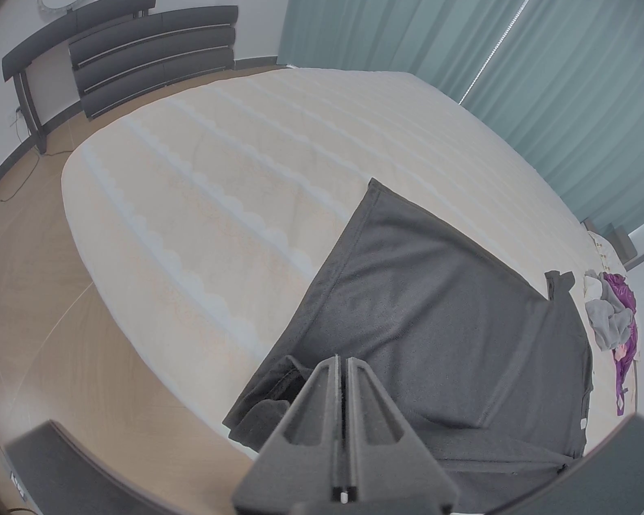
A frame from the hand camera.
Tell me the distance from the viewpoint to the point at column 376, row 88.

51.4 cm

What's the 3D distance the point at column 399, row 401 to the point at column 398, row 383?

1.6 cm

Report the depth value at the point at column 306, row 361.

14.7 cm

